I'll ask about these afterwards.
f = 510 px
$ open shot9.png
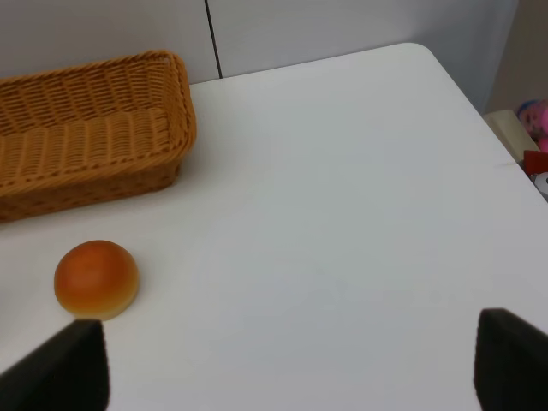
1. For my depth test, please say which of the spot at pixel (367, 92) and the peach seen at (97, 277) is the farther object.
the spot at pixel (367, 92)
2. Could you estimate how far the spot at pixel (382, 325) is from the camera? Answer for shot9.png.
41.5 cm
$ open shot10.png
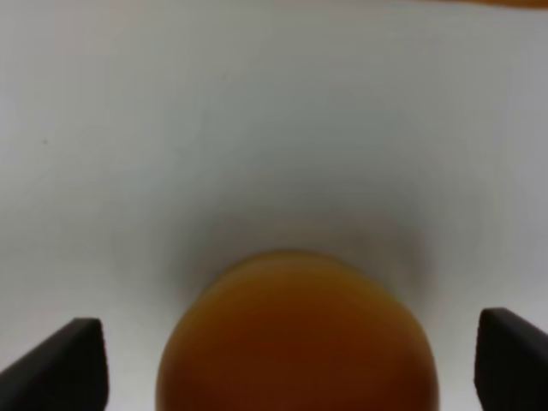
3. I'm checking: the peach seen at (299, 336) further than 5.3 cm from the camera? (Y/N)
Y
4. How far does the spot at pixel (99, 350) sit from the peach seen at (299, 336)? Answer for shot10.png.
4.4 cm
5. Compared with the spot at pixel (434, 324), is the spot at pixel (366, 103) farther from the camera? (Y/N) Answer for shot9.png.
Y
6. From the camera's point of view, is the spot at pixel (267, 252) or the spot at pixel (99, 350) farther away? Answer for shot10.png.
the spot at pixel (267, 252)
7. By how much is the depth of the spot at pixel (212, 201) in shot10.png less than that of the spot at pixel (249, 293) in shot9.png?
30.1 cm
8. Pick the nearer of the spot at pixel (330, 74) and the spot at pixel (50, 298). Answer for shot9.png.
the spot at pixel (50, 298)
